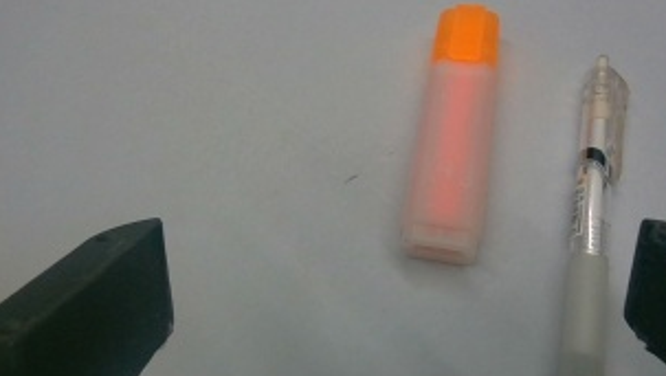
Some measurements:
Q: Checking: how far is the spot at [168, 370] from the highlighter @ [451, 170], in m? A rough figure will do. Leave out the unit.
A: 0.11
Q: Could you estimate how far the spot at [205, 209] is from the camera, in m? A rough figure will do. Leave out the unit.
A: 0.18
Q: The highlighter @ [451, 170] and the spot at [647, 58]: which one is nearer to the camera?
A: highlighter @ [451, 170]
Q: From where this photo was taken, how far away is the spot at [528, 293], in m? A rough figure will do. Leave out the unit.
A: 0.14
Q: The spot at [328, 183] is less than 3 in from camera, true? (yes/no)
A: No.
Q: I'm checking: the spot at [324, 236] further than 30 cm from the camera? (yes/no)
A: No.
